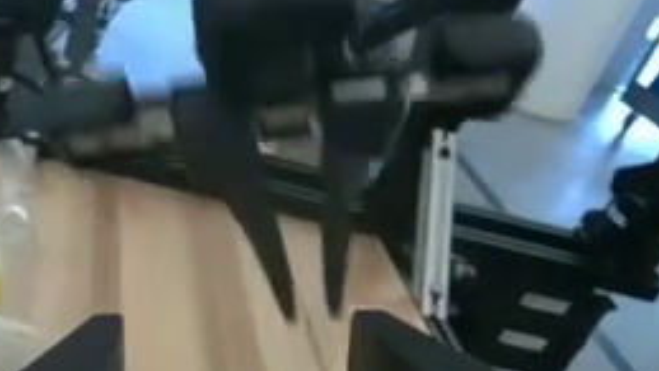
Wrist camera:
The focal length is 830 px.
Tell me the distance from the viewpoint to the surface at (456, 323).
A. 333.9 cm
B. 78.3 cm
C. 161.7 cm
B.
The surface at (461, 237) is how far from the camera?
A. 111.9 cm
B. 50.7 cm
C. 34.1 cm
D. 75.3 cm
D.
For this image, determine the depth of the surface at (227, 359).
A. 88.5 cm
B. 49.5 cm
B.
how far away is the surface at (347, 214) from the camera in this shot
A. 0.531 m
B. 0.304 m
B.
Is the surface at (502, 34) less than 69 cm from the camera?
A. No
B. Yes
B.
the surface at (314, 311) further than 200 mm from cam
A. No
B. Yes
B.
